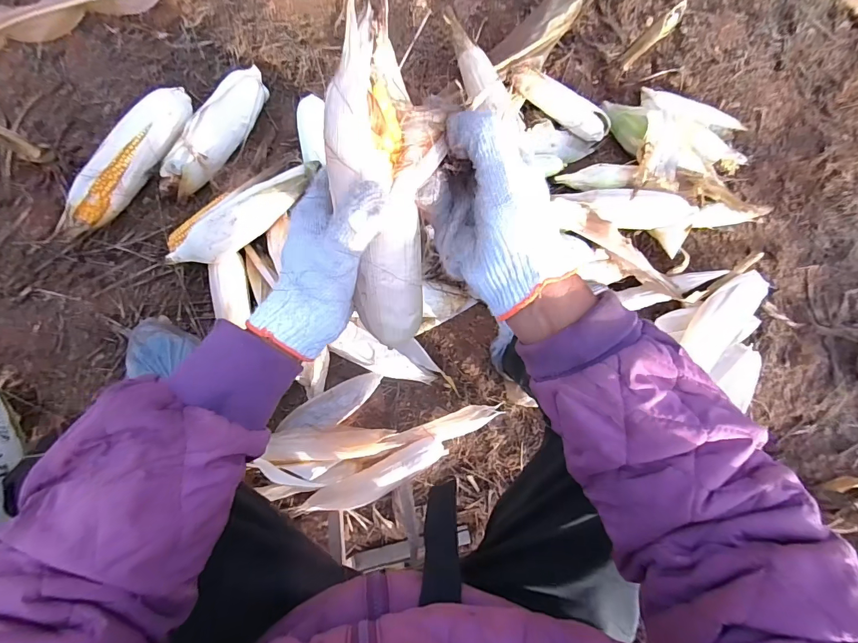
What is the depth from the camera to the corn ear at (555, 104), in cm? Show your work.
Edge pixels: (511, 74), (607, 134)
Actual size parallel to the image plane ≈ 18.8 cm
Size in the image = √((607 − 511)² + (134 − 74)²) = 113 px
Focal length ≈ 420 px
Distance = focal length × actual size ÷ size in the image = 420 × 18.8 ÷ 113 = 69.9 cm
